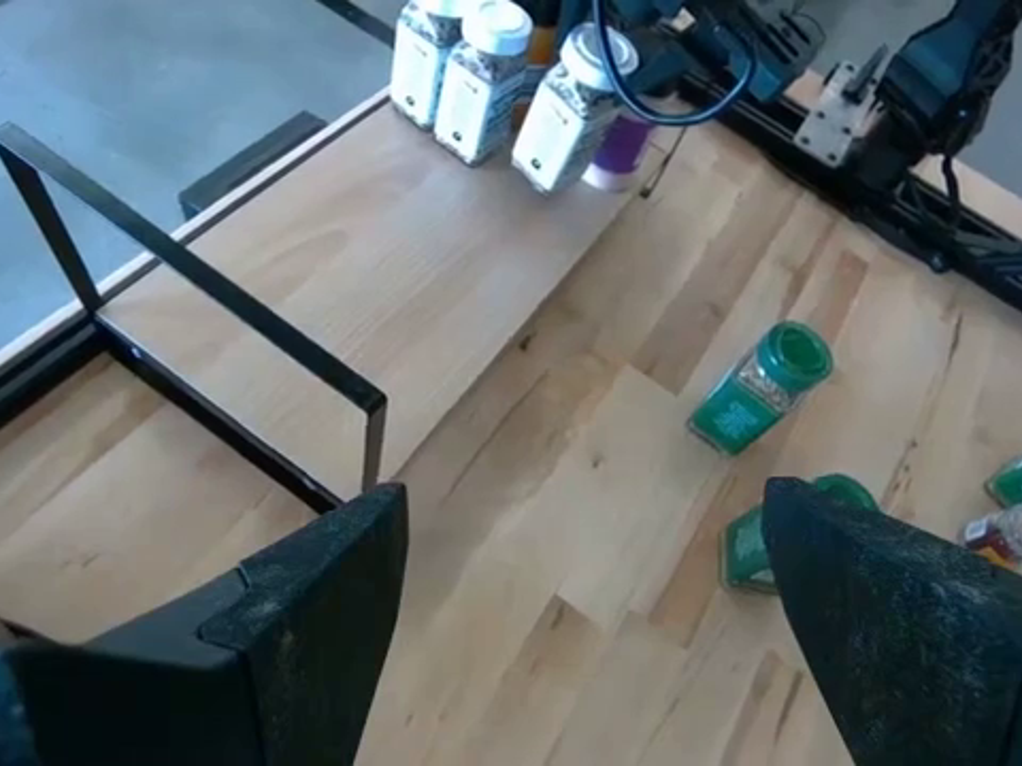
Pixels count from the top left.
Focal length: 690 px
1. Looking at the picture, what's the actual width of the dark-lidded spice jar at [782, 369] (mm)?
Around 41 mm.
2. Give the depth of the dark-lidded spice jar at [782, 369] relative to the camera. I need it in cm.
Around 41.6 cm.
